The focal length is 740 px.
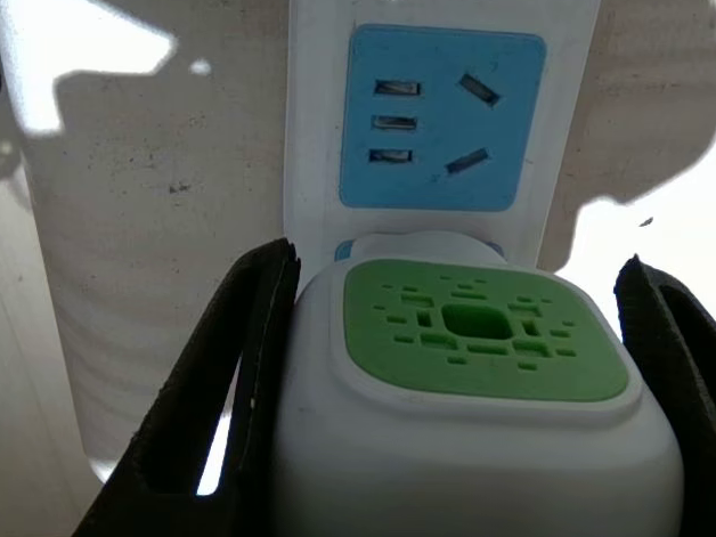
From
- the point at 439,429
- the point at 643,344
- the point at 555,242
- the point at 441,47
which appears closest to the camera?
the point at 439,429

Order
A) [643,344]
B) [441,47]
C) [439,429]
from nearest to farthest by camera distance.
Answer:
[439,429] → [643,344] → [441,47]

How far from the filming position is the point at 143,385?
0.199m

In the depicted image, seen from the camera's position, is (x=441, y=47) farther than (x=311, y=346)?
Yes

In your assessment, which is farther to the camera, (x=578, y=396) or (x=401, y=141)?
(x=401, y=141)

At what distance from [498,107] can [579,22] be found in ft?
0.069

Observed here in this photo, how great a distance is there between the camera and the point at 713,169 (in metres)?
0.176

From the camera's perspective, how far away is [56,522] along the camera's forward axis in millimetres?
1412

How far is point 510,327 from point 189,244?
105 mm

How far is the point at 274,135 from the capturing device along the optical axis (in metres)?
0.162

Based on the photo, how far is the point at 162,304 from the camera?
18.5 centimetres

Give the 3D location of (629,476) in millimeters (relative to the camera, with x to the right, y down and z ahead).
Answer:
(28, 21, 73)

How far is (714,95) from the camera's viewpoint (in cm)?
16.5

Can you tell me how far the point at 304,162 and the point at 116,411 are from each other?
0.100 m

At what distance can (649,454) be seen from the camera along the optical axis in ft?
0.247

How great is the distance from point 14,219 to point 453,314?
1.085 m

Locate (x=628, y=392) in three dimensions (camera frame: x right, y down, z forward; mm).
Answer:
(30, 14, 79)

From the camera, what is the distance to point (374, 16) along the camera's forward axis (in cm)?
13.1

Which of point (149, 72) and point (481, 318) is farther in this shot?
point (149, 72)

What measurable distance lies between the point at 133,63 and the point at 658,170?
0.398ft

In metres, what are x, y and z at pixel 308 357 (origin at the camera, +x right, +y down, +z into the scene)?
(-0.006, 0.010, 0.085)

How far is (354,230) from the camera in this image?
15.0 cm

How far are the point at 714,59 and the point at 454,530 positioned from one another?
134 millimetres
